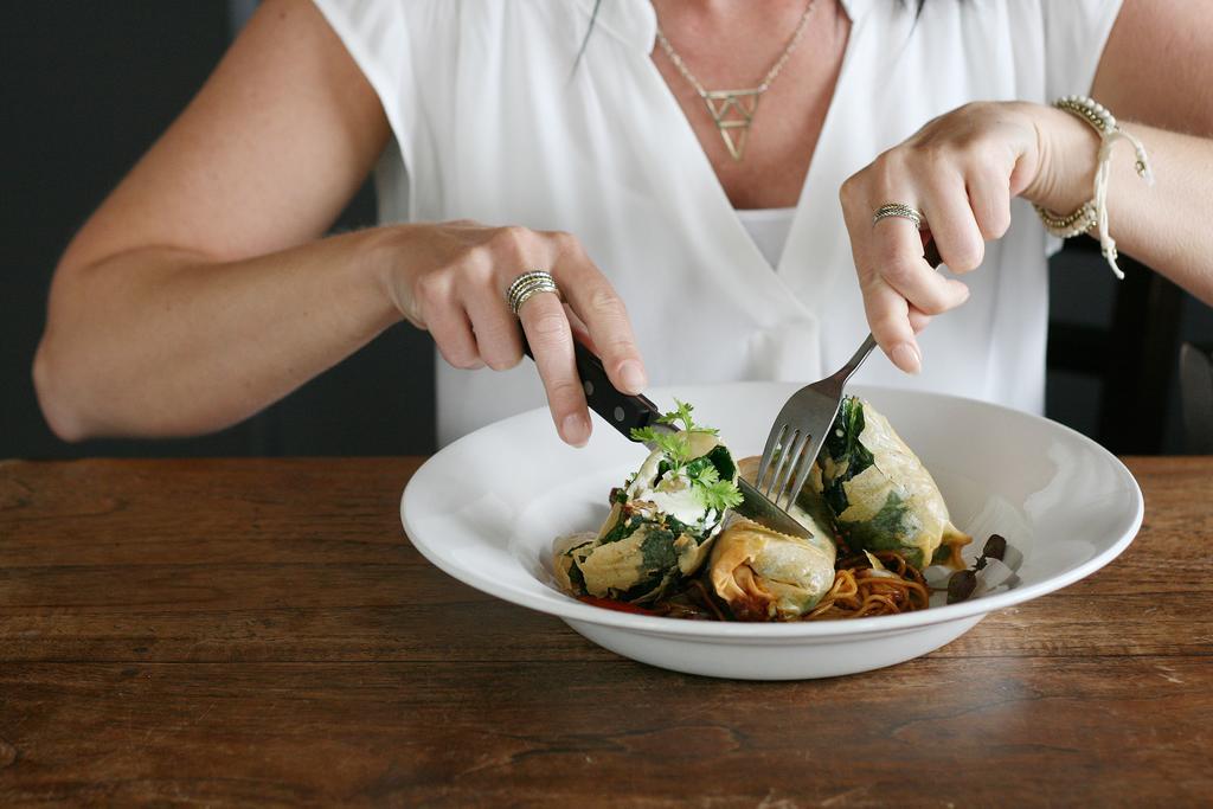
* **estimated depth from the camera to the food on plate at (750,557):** 62.5 cm
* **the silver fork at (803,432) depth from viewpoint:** 69.6 cm
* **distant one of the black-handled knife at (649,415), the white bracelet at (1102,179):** The white bracelet
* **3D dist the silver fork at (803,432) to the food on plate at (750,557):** 8.8 cm
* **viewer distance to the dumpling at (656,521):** 63.2 cm
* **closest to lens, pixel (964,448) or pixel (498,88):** Pixel (964,448)
